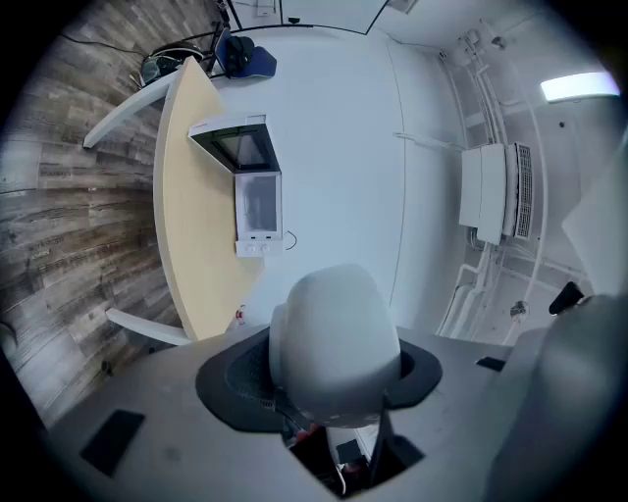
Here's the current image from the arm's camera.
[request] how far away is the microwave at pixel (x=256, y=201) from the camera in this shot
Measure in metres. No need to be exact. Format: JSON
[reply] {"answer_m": 0.7}
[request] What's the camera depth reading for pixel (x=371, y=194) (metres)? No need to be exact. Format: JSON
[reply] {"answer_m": 1.2}
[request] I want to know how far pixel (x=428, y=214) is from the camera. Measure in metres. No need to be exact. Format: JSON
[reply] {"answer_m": 1.3}
